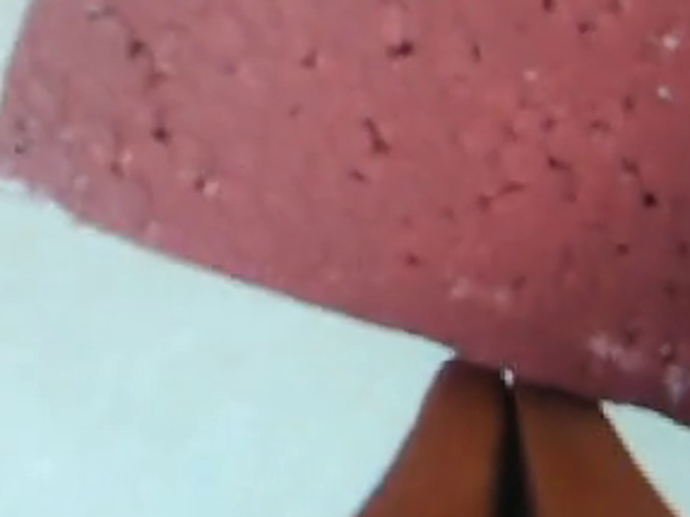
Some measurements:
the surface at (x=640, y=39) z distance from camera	9.3 centimetres
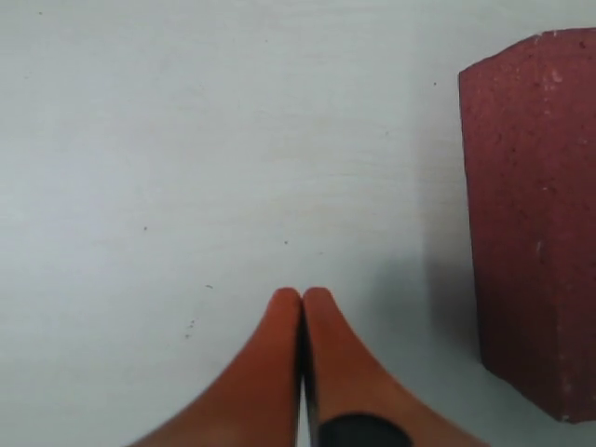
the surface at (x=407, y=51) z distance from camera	18.4 centimetres
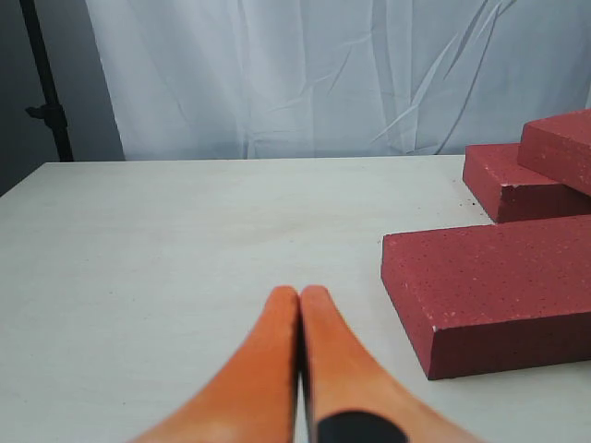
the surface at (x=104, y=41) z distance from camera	67.4 centimetres
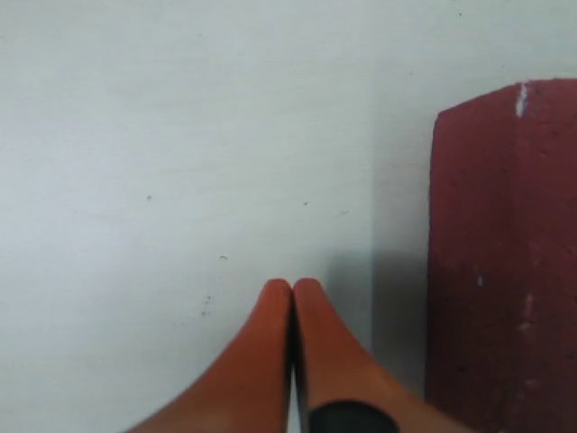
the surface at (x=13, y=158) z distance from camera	14.5 centimetres
